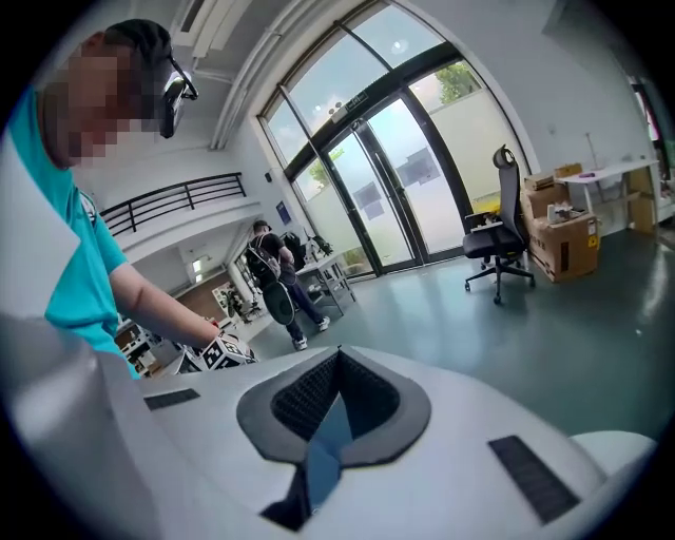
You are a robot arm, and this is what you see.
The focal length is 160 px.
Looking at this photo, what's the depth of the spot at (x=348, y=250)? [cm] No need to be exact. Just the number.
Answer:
306
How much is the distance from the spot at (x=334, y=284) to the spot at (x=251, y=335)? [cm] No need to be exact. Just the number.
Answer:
277
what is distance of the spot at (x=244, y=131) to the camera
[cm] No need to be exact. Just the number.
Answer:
276
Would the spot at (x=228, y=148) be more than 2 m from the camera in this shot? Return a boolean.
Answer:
True
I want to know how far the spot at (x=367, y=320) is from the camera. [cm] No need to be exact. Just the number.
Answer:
181
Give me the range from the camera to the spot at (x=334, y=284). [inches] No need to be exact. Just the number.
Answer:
87
